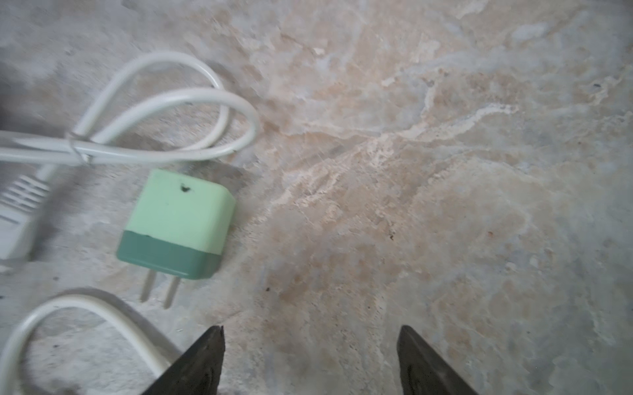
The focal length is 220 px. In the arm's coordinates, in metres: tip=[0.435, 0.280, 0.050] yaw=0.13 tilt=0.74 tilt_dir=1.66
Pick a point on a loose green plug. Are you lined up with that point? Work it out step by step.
Loose green plug: pixel (176, 224)
Going straight down, the gripper lands at: (300, 325)
Error right in the image: about -0.061 m
Error up in the image: about 0.047 m
Image right, in the arm's axes = (cos(yaw), sin(yaw)) = (cos(0.13), sin(0.13)) = (0.992, 0.130)
Image up, in the arm's axes = (-sin(yaw), cos(yaw)) = (-0.130, 0.992)
Move = error right * image right + error up * image up = -0.061 * (0.992, 0.130) + 0.047 * (-0.130, 0.992) = (-0.067, 0.039) m
Target = tip + move = (0.435, 0.280) + (-0.067, 0.039) = (0.368, 0.319) m
Length of the move = sqrt((-0.067)^2 + 0.039^2) = 0.078 m
Lined up (within 0.02 m)? 0.078 >= 0.02, so no
